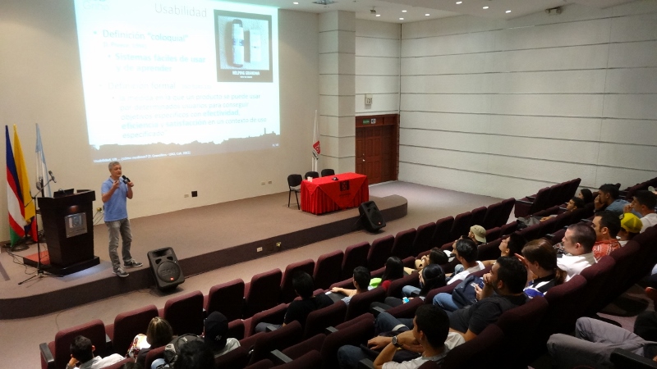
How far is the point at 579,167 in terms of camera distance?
915cm

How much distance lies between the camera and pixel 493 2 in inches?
324

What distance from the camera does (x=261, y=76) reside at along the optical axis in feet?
32.0

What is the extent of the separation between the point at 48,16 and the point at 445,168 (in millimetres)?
8966

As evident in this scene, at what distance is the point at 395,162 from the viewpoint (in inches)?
504

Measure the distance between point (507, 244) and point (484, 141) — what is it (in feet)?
22.5

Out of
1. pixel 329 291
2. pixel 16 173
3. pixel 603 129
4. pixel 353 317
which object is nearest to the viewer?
pixel 353 317

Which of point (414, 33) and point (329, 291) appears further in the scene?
point (414, 33)

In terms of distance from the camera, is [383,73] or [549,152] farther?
[383,73]

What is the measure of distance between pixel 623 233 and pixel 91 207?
20.1 feet

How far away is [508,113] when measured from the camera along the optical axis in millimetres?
10148

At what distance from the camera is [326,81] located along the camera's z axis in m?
10.6

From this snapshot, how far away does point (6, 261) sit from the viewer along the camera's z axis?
249 inches

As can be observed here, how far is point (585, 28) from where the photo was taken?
867cm

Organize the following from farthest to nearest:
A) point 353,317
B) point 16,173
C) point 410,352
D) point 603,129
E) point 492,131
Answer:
point 492,131 → point 603,129 → point 16,173 → point 353,317 → point 410,352

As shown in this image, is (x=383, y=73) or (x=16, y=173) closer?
(x=16, y=173)

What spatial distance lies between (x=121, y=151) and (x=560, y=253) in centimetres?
711

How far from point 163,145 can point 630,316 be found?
7.62m

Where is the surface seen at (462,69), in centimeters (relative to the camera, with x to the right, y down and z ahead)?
(321, -276, 1087)

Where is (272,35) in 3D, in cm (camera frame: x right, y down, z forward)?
(-121, -321, 980)

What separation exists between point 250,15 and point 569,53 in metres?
6.43

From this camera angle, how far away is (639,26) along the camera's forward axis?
7.98m

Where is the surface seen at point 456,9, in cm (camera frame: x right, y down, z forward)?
(246, -338, 877)
